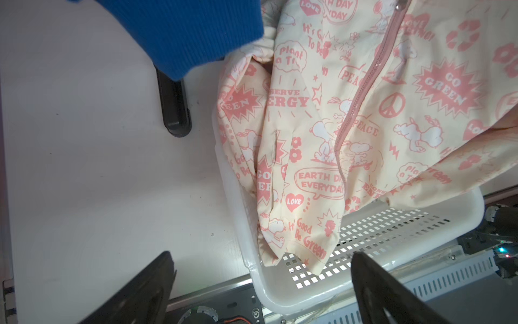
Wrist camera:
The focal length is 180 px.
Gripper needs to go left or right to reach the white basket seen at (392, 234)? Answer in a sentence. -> To center on the white basket, the arm must translate right.
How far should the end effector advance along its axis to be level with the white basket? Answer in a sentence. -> The axial distance from the jaws to the white basket is 12.7 cm.
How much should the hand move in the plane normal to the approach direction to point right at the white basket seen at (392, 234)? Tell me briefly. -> It's 19.5 cm to the right and 12.3 cm down.
